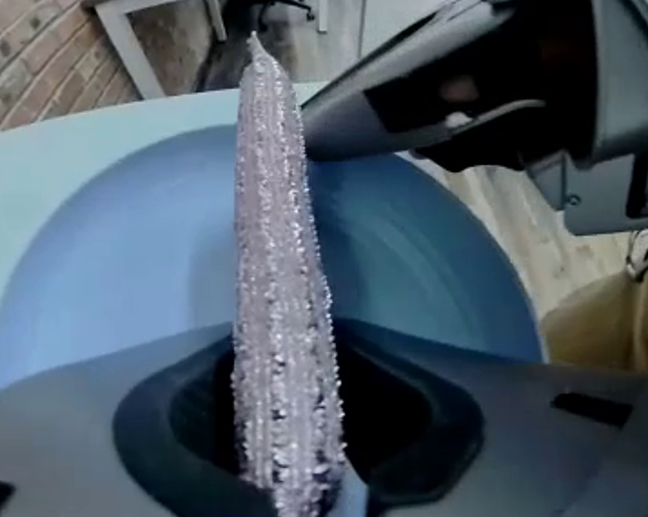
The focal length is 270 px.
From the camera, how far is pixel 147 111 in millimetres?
184

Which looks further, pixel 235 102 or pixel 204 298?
pixel 235 102

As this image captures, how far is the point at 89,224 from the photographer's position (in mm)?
126

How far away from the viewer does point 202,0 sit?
3.512 ft

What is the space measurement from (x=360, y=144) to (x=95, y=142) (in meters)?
0.228

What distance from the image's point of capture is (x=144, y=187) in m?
0.135

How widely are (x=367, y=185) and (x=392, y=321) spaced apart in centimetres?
6.7

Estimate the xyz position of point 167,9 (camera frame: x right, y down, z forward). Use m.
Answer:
(-0.657, -1.029, 0.739)

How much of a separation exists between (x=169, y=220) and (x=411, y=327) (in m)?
0.139

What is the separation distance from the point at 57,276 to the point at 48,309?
0.066ft

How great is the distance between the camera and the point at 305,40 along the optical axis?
4.675ft

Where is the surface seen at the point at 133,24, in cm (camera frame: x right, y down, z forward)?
(-62.3, -73.8, 55.3)

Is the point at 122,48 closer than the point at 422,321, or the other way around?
the point at 422,321

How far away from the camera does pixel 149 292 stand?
0.134m

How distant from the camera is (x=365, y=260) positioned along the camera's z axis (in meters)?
0.137

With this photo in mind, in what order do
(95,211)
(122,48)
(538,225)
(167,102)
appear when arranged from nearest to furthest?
1. (95,211)
2. (167,102)
3. (122,48)
4. (538,225)

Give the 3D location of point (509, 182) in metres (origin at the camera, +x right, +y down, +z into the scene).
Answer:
(0.841, -0.298, 1.109)

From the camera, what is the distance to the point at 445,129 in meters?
0.083

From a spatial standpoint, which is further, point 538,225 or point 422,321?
point 538,225

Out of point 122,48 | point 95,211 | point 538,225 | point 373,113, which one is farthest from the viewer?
point 538,225

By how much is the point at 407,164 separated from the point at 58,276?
7.84 inches

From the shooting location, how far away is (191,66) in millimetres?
1061
